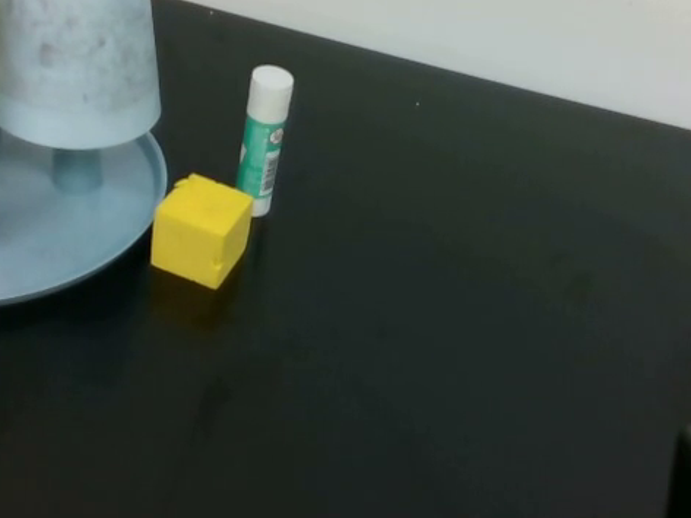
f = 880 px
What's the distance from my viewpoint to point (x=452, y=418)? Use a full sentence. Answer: Relative to the camera, point (x=452, y=418) sits at a depth of 35.4 centimeters.
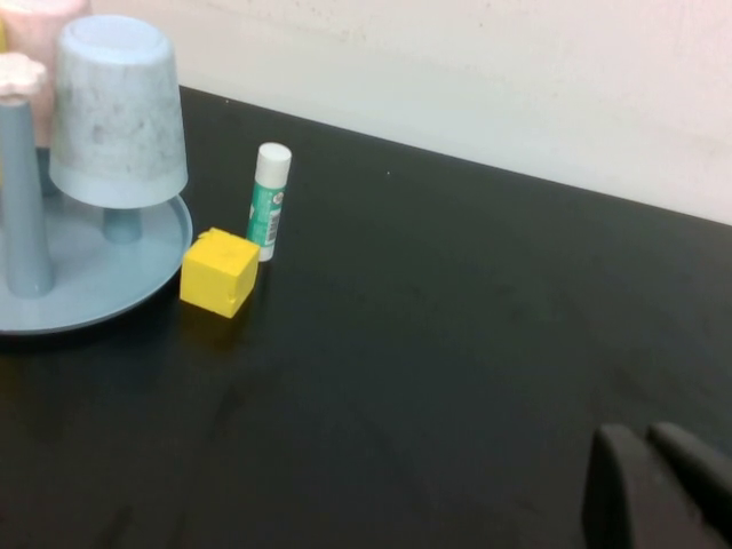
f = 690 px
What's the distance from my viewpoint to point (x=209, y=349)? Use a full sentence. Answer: Relative to the camera, point (x=209, y=349) sits at a depth of 35.6 centimeters.
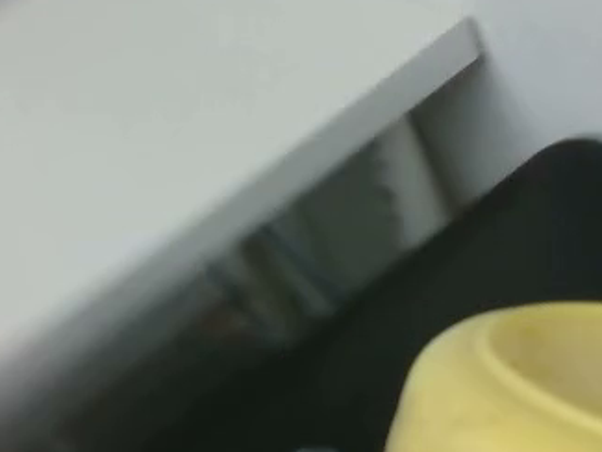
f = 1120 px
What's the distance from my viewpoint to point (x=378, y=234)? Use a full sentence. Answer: Relative to the camera, point (x=378, y=234) sits at a depth of 83.4 centimeters.
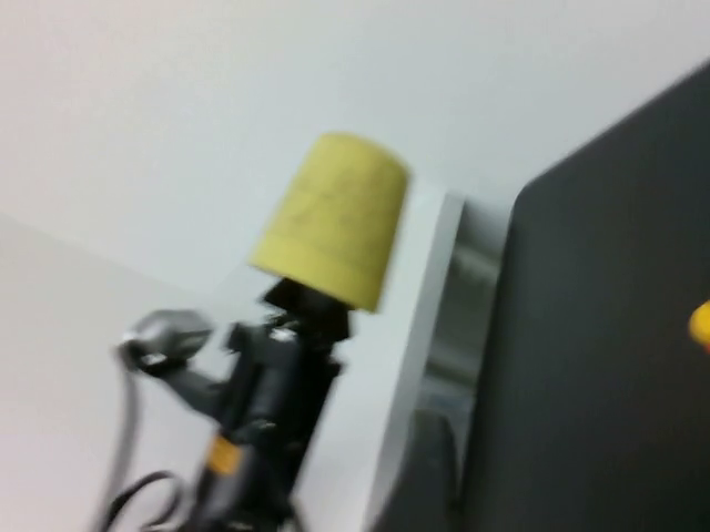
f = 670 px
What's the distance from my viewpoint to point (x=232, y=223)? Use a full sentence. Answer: Relative to the camera, point (x=232, y=223) sits at a depth of 124.3 centimeters.
